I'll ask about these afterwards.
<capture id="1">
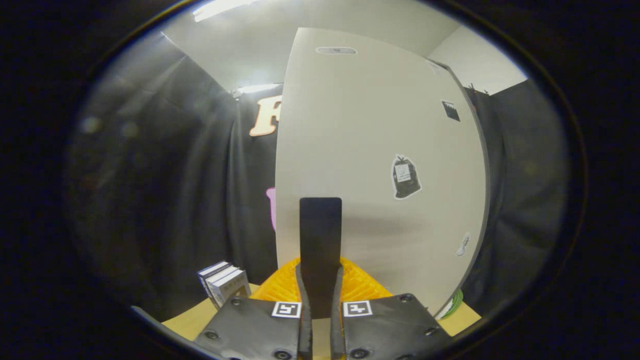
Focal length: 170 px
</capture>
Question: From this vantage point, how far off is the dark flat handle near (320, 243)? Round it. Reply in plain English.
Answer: 12 cm, roughly.

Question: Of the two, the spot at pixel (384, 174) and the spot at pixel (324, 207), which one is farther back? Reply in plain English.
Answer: The spot at pixel (384, 174) is more distant.

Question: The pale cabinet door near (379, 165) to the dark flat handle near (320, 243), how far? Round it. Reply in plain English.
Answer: ~12 cm

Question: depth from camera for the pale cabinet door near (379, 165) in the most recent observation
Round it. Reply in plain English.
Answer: Somewhere near 19 cm.

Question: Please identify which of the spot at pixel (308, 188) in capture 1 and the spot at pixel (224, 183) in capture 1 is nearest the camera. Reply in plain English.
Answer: The spot at pixel (308, 188) in capture 1, I think.

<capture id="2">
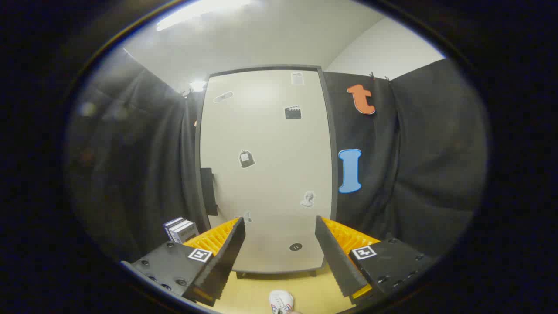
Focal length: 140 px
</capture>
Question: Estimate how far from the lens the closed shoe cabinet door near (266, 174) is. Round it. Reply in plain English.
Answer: Around 36 cm.

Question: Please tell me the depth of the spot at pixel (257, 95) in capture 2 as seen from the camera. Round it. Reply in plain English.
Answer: 35 cm, roughly.

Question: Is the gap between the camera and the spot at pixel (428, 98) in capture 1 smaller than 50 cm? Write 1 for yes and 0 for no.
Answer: 1

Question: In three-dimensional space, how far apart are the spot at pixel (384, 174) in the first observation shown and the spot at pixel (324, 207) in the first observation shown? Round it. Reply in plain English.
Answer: It comes to 10 cm.

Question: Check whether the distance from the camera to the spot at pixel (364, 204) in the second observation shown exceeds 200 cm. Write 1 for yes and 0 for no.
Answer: 0

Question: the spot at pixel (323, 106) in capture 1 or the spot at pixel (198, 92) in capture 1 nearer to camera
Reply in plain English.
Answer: The spot at pixel (323, 106) in capture 1 is in front.

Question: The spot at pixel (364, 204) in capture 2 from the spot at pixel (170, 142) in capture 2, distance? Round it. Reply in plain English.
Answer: Best guess: 143 cm.

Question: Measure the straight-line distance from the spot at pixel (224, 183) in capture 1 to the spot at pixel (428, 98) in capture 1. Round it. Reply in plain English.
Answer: approx 93 cm

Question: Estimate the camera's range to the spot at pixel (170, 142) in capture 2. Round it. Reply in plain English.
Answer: The spot at pixel (170, 142) in capture 2 sits about 77 cm away.

